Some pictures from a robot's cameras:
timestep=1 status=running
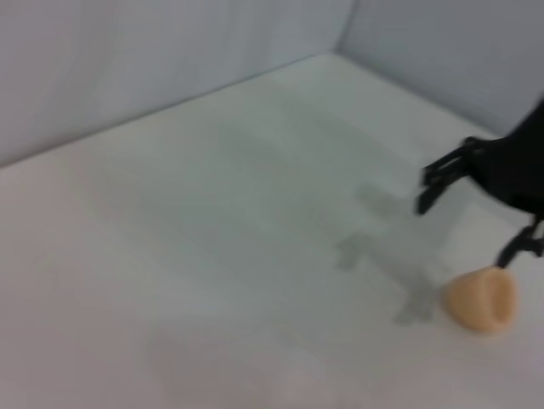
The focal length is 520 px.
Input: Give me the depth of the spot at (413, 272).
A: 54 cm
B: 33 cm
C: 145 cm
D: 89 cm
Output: A
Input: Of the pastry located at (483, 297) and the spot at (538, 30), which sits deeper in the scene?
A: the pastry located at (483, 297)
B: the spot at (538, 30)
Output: B
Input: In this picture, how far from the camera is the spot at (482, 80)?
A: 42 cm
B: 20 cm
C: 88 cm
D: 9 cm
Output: C
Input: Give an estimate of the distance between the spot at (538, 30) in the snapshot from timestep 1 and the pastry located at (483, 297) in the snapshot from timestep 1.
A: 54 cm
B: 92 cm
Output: A
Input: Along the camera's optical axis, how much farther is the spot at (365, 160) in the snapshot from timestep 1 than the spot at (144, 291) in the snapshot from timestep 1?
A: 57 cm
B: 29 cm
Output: B
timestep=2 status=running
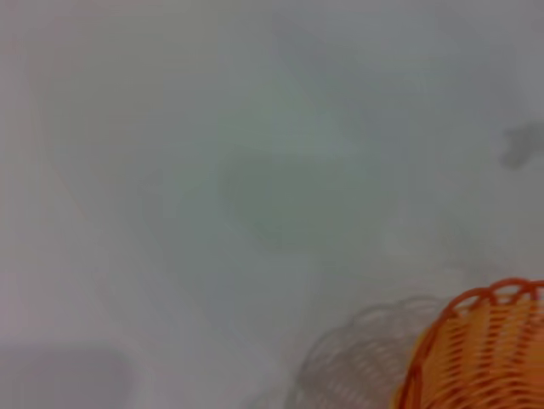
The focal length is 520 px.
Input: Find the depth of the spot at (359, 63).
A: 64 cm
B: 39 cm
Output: B
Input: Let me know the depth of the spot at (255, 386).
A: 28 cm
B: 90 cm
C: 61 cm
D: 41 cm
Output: A
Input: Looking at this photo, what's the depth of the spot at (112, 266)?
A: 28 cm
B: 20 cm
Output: A
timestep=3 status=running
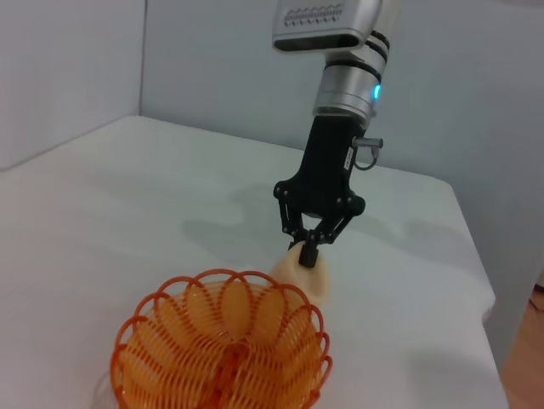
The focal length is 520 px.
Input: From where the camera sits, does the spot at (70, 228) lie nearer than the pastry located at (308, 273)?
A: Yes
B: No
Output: B
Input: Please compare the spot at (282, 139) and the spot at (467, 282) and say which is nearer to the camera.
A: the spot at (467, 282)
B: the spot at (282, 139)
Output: A
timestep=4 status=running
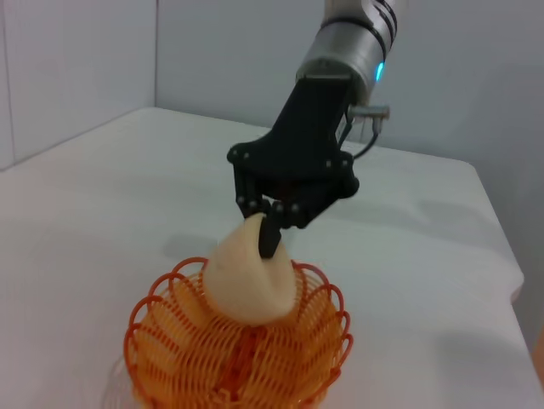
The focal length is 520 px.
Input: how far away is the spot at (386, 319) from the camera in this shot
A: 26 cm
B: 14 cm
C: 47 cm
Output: C
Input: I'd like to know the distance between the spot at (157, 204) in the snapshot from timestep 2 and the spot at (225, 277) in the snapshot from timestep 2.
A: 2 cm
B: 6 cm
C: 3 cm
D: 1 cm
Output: B
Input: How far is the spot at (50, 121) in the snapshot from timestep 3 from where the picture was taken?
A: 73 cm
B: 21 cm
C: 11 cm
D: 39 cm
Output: A
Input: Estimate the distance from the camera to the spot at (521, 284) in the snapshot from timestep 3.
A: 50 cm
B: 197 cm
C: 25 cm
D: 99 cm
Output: D
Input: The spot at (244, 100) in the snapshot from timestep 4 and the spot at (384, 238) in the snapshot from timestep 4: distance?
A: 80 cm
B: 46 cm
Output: B
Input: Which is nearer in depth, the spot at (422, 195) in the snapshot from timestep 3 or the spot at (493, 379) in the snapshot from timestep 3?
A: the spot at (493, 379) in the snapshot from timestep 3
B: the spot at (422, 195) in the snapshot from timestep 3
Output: A
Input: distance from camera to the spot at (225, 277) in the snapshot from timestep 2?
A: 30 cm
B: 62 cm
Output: A
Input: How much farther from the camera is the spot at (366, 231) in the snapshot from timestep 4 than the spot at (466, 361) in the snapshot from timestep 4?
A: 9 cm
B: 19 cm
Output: B
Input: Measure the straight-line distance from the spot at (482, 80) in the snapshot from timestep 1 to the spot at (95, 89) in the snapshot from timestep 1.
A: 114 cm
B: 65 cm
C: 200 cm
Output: B
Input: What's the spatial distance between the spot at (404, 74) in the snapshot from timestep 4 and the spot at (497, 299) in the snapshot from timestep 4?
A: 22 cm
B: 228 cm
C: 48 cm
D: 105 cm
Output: C
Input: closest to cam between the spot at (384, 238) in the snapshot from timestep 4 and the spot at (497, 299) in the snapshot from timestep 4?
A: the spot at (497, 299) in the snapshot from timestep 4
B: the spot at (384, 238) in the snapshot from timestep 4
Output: A
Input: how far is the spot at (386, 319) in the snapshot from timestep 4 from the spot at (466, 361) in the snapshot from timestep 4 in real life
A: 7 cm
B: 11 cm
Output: A
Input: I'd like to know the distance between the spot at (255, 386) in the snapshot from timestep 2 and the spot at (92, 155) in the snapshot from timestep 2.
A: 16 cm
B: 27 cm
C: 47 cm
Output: A
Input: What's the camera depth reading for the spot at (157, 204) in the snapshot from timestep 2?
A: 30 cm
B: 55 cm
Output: A
